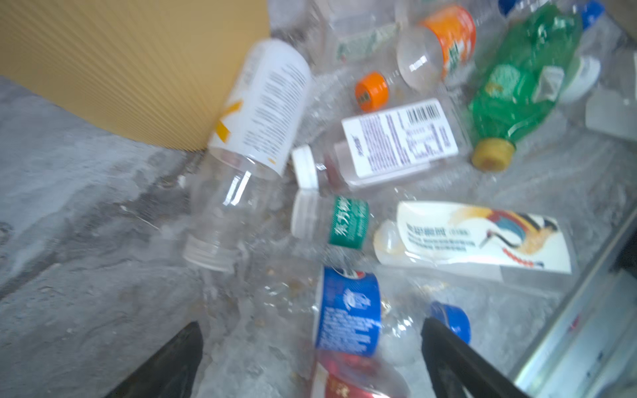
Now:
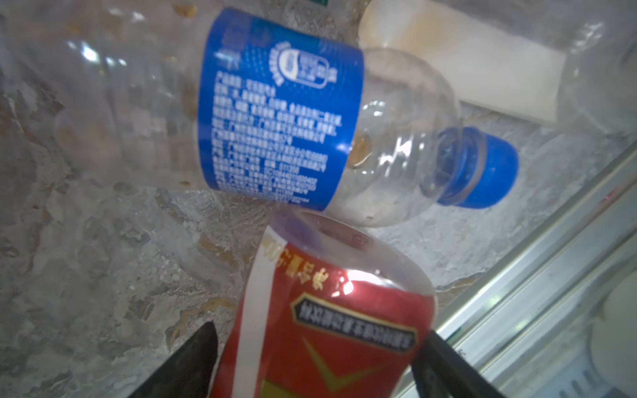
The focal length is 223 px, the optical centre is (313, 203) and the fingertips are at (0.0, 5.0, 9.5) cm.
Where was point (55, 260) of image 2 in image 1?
[209, 389]
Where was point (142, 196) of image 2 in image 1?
[261, 344]
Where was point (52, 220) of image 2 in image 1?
[212, 361]
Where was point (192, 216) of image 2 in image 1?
[288, 356]
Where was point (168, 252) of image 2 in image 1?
[273, 382]
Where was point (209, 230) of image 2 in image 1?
[297, 365]
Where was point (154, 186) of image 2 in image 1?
[267, 337]
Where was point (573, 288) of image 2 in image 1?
out of view
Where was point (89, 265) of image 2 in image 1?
[227, 391]
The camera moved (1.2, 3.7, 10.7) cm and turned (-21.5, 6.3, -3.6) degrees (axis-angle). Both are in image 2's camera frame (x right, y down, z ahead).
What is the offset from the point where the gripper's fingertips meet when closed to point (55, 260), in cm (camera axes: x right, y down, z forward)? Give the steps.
Match in image 1: (209, 389)
Lens distortion: small
Without the rotation = (209, 389) rotated by (21.5, -6.3, 3.6) degrees = (194, 277)
Parallax in x = 194 - 55 = 139 px
Pixels from centre = 194 - 313 = -119 px
Depth = (focal length × move right - pixels from centre × move ahead) / parallax = (223 × 1.2 - (-119) × 10.7) / 139 = (267.6 - (-1273.3)) / 139 = 1540.9 / 139 = 11.1 cm
Right of the camera = (x - centre x) × depth / focal length = (55 - 313) × 11.1 / 223 = -12.8 cm
Down from the camera = (y - centre y) × depth / focal length = (260 - 203) × 11.1 / 223 = 2.8 cm
From the fingertips = (right, down, depth) - fingertips = (-12.8, 2.8, 11.1) - (0.0, 5.0, 9.5) = (-12.8, -2.2, 1.6) cm
Is that point where the fingertips would close? no
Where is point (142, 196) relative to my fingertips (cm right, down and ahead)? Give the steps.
Match in image 1: (261, 344)
Lens distortion: small
Without the rotation = (261, 344) rotated by (21.5, -6.3, 3.6) degrees = (238, 244)
Parallax in x = 238 - 142 = 96 px
Pixels from centre = 238 - 313 = -75 px
Depth = (focal length × move right - pixels from centre × move ahead) / parallax = (223 × 1.2 - (-75) × 10.7) / 96 = (267.6 - (-802.5)) / 96 = 1070.1 / 96 = 11.1 cm
Right of the camera = (x - centre x) × depth / focal length = (142 - 313) × 11.1 / 223 = -8.5 cm
Down from the camera = (y - centre y) × depth / focal length = (196 - 203) × 11.1 / 223 = -0.3 cm
From the fingertips = (right, down, depth) - fingertips = (-8.5, -0.3, 11.1) - (0.0, 5.0, 9.5) = (-8.5, -5.3, 1.6) cm
Is that point where the fingertips would close? no
